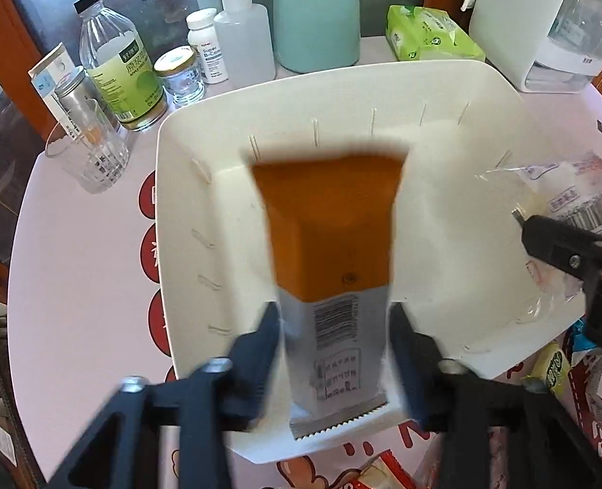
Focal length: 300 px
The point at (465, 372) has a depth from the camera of 0.070 m.
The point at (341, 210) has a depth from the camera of 0.065 m.
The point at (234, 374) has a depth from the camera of 0.077 m.
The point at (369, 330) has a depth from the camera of 0.090 m.
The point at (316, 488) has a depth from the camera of 0.171 m.
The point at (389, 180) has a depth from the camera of 0.067 m.
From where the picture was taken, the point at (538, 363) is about 0.169 m away.
